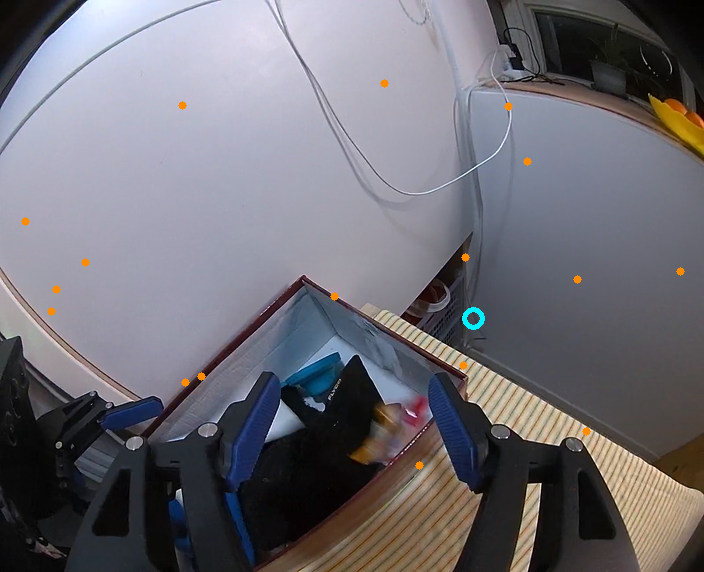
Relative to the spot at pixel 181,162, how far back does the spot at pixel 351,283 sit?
196 mm behind.
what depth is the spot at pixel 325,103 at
Maybe 219 mm.
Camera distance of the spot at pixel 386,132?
Roughly 285 mm.
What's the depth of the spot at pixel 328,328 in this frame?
It's 327 mm away.
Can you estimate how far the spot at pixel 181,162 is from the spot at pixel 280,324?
Approximately 186 mm.
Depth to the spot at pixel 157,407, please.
The camera is 164 mm from the spot at pixel 157,407.
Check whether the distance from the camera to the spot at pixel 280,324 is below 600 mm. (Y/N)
Y.
